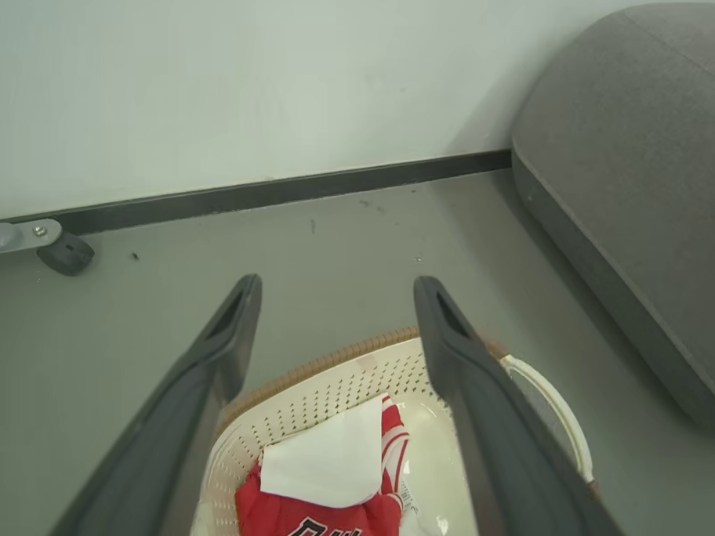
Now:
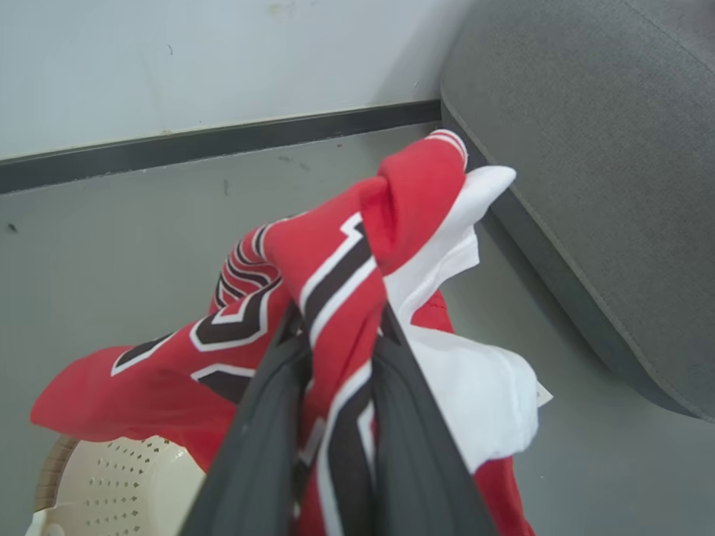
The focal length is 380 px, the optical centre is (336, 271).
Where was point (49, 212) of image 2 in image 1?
[165, 245]
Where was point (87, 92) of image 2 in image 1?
[208, 146]
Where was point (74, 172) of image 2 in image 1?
[187, 211]
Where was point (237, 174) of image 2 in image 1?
[323, 215]
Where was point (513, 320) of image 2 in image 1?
[588, 364]
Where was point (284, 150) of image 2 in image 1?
[365, 195]
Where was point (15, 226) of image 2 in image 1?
[137, 255]
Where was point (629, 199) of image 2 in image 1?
[711, 247]
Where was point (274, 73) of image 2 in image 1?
[362, 128]
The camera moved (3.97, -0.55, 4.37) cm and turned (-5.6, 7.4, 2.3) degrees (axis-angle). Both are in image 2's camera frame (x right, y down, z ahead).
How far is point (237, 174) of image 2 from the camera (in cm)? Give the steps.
Match in image 1: (323, 215)
Lens distortion: small
Without the rotation = (323, 215) rotated by (5.6, -7.4, -2.3) degrees = (270, 177)
Shift in x = 270 - 237 = 33 px
Pixels from centre = 270 - 336 = -66 px
Depth = (focal length * move right - pixels from centre * move ahead) / shift = (380 * 3.97 - (-66) * 4.37) / 33 = (1508.6 - (-288.42)) / 33 = 1797.02 / 33 = 54.5 cm
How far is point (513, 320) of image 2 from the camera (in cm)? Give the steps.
Match in image 1: (588, 364)
Lens distortion: small
Without the rotation = (588, 364) rotated by (5.6, -7.4, -2.3) degrees = (522, 312)
Shift in x = 522 - 513 = 9 px, too small to triangulate
Estimated depth: about 52.1 cm
